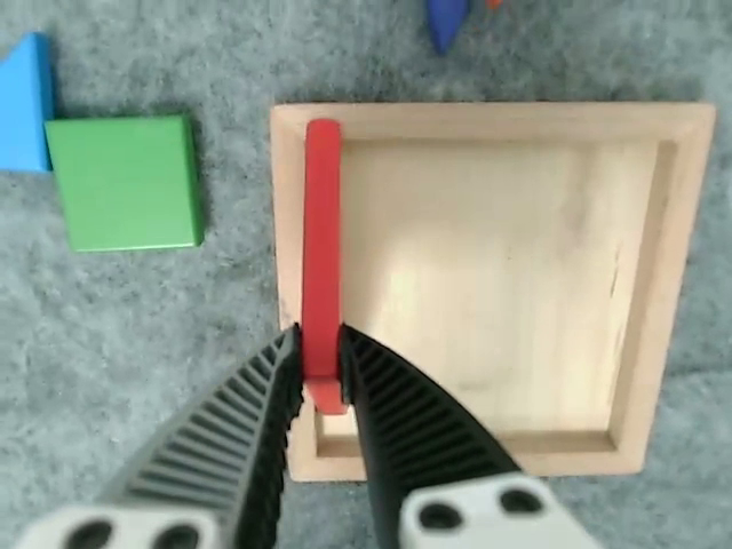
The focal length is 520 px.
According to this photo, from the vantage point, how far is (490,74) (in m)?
0.129

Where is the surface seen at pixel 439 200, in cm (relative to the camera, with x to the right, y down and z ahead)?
(2.2, -1.7, 13.2)

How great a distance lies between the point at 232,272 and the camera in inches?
5.86

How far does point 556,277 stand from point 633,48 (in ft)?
0.197

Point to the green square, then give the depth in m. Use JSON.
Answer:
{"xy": [128, 181], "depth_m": 0.126}

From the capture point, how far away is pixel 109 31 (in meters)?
0.124

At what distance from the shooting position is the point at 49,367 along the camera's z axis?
0.158 m

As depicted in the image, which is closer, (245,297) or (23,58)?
(23,58)

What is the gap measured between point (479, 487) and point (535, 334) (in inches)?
3.34

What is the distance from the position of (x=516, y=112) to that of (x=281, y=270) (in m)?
0.069

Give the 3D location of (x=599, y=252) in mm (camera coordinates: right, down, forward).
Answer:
(66, -4, 141)

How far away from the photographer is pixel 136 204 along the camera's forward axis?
0.128m

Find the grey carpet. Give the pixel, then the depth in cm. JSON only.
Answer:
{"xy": [137, 343], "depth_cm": 15.6}

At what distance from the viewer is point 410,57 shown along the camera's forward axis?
12.7cm

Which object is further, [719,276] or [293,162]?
[719,276]

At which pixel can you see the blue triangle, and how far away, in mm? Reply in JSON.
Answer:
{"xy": [29, 103], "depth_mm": 122}

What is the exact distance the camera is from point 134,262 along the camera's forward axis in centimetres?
14.4

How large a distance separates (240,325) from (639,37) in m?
0.130

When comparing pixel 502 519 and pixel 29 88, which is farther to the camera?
pixel 29 88

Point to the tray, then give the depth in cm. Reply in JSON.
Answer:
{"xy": [677, 286], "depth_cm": 14.4}

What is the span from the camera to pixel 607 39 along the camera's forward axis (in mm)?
128
